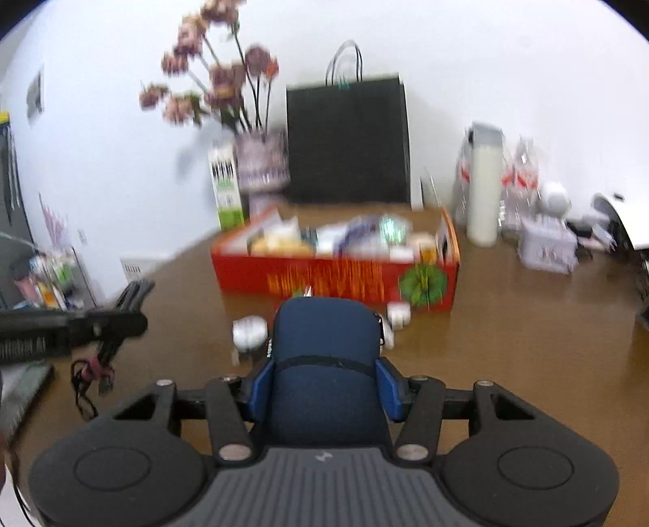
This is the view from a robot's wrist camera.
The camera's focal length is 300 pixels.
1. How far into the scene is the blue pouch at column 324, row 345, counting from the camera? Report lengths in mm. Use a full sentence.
The depth of the blue pouch at column 324, row 345 is 123 millimetres.
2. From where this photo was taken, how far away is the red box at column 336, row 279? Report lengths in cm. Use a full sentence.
Along the camera's viewing axis, the red box at column 336, row 279 is 36.0 centimetres out.
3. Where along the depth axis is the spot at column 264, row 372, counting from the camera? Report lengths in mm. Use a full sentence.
Along the camera's viewing axis, the spot at column 264, row 372 is 112 millimetres out.
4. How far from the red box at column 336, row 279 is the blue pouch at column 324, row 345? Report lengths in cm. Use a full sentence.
The red box at column 336, row 279 lies at a distance from the blue pouch at column 324, row 345 of about 24.1 centimetres.
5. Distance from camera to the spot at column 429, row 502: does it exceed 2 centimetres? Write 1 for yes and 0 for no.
1
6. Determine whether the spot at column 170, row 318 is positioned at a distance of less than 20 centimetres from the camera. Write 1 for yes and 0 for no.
0
